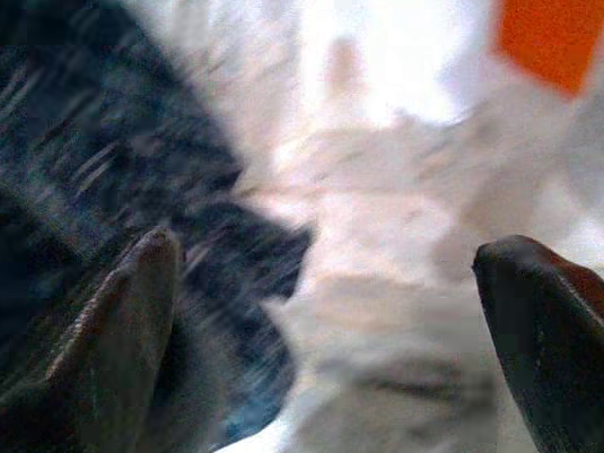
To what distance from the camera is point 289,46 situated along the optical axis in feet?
3.19

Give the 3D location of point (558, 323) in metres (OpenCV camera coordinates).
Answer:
(0.040, 0.015, 0.069)

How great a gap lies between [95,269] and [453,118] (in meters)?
0.81

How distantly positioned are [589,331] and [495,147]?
2.535ft

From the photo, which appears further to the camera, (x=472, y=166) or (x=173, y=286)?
(x=472, y=166)

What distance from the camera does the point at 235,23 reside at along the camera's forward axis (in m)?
1.06

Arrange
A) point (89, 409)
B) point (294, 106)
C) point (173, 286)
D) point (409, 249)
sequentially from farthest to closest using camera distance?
point (294, 106), point (409, 249), point (173, 286), point (89, 409)

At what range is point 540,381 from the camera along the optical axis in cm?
7.4

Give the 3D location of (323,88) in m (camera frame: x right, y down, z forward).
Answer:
(0.043, -0.270, 0.901)

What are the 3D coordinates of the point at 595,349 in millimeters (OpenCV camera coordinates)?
(41, 17, 61)

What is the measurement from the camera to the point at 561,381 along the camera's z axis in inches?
2.69

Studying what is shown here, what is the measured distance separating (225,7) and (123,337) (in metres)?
1.17

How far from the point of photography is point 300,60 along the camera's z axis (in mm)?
947

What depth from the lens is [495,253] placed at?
0.299 feet

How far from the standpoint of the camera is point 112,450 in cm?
6.9

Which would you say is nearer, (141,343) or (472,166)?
(141,343)

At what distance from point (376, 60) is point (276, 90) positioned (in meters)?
0.21

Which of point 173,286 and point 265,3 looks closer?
point 173,286

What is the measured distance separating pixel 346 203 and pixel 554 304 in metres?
0.73

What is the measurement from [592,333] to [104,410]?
0.233ft

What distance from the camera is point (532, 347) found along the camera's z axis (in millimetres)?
76

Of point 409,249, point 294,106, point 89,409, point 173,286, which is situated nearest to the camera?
point 89,409

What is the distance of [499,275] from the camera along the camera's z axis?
0.09 meters
